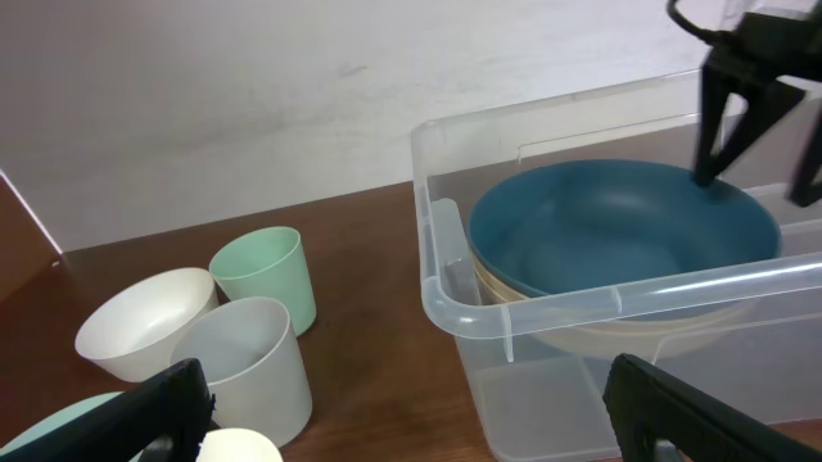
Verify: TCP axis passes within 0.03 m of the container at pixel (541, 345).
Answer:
No.
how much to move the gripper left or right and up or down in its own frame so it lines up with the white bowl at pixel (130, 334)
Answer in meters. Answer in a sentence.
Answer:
It's 0.27 m to the left and 0.19 m down in the gripper's frame.
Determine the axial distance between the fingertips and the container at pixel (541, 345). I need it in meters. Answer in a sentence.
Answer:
The remaining forward travel before the fingers are even with the container at pixel (541, 345) is 0.07 m.
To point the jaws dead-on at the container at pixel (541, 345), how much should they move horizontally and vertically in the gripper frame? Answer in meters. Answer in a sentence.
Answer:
It's 0.06 m to the right and 0.05 m down in the gripper's frame.
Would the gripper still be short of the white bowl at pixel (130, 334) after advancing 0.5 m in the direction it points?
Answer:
No.
